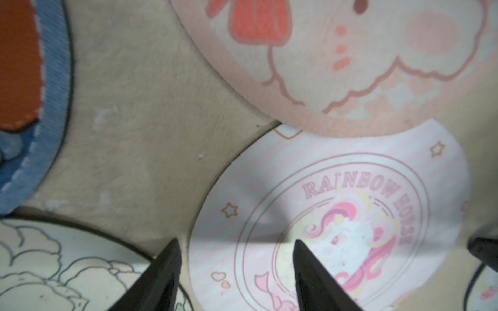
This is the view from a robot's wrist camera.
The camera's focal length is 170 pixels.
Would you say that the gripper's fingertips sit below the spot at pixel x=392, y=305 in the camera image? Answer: No.
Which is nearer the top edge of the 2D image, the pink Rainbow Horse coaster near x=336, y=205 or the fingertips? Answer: The pink Rainbow Horse coaster near x=336, y=205.
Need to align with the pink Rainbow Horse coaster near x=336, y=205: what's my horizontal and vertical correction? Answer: 0.053 m to the right / 0.018 m up.
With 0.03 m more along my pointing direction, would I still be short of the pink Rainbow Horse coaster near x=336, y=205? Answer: No.
